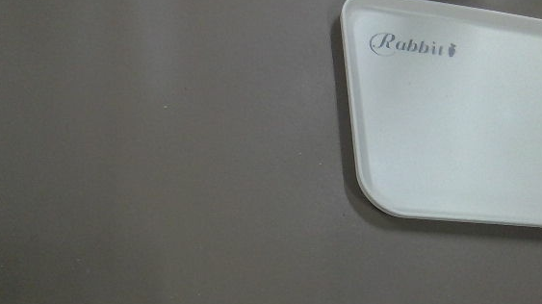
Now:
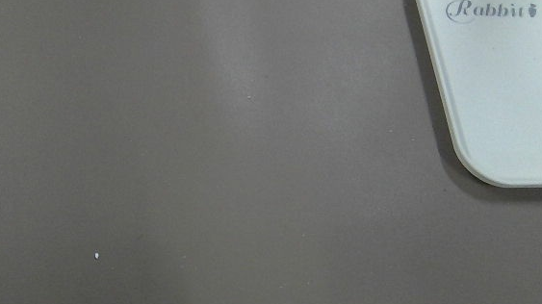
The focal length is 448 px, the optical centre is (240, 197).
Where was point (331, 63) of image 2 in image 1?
[252, 83]
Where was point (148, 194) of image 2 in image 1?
[50, 195]
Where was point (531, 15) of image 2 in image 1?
[450, 55]
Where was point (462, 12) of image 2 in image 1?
[385, 45]
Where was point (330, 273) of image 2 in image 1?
[221, 287]
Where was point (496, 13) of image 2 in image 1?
[417, 50]
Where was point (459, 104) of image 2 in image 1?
[369, 133]
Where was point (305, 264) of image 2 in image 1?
[198, 275]
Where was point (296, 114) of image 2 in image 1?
[210, 129]
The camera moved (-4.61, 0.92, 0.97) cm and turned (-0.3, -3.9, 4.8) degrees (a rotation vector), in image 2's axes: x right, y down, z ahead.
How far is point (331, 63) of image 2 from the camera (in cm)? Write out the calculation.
Match in image 1: (252, 83)
Lens distortion: small
Corrected for the turn = (252, 83) rotated by (0.3, 3.9, -4.8) degrees = (273, 78)
Shift in x = 273 - 331 = -58 px
Pixels from centre = 273 - 240 = 33 px
Depth = (focal length * move right - pixels from centre * move ahead) / shift = (448 * (-4.61) - 33 * 0.97) / (-58) = (-2065.28 - 32.01) / (-58) = -2097.29 / (-58) = 36.2 cm
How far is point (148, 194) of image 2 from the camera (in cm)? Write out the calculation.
Match in image 1: (50, 195)
Lens distortion: small
Corrected for the turn = (50, 195) rotated by (0.3, 3.9, -4.8) degrees = (85, 207)
Shift in x = 85 - 148 = -63 px
Pixels from centre = 85 - 240 = -155 px
Depth = (focal length * move right - pixels from centre * move ahead) / shift = (448 * (-4.61) - (-155) * 0.97) / (-63) = (-2065.28 - (-150.35)) / (-63) = -1914.93 / (-63) = 30.4 cm
